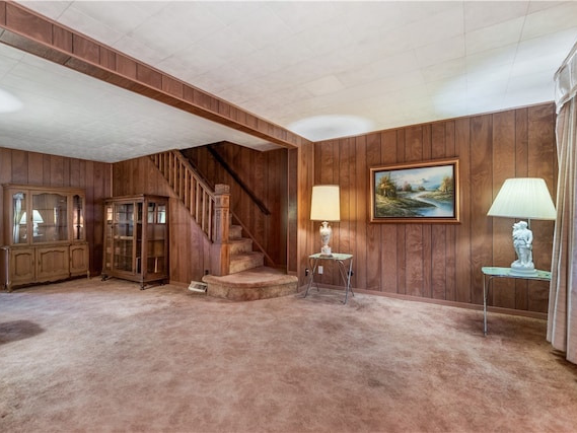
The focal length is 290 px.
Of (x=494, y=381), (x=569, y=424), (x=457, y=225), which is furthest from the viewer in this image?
(x=457, y=225)

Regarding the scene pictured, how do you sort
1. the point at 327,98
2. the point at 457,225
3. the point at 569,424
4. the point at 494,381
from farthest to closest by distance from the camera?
the point at 457,225
the point at 327,98
the point at 494,381
the point at 569,424

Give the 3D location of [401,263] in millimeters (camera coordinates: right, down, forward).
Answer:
(1542, 642, 3994)

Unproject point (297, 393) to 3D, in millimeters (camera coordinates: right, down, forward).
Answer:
(55, 1133, 1835)

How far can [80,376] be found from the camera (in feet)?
6.55

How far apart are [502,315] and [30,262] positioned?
6.89 metres

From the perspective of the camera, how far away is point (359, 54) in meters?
2.20

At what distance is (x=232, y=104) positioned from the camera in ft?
10.2

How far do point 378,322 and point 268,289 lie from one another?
5.03 feet

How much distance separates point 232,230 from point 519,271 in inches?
159

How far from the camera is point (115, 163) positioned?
19.8 ft

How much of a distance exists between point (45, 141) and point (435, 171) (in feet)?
18.9

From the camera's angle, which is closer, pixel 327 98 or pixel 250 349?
pixel 250 349

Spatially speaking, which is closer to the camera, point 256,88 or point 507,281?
point 256,88

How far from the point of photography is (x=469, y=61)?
7.70 ft

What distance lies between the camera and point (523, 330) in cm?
290

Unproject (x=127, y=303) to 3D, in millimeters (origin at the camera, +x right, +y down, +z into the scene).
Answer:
(-2153, 1162, 3765)

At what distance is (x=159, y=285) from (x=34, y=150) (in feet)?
10.7

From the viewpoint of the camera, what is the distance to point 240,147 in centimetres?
562

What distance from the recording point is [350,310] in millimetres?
3481

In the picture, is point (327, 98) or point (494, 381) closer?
point (494, 381)

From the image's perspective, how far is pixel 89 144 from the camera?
4598 mm

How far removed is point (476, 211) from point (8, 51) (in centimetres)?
473
